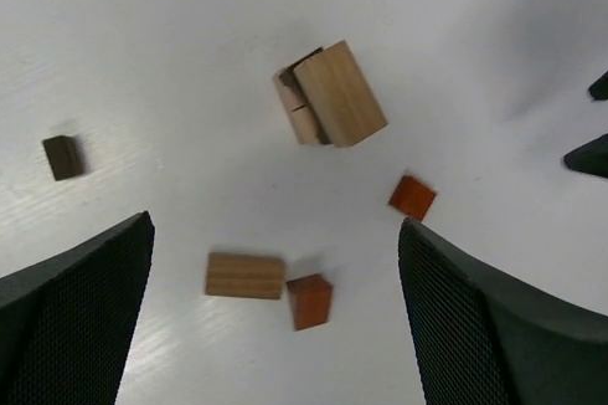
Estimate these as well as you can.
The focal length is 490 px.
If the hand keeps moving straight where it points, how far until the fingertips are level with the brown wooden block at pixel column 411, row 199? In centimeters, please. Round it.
16
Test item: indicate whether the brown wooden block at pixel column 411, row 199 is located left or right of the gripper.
right
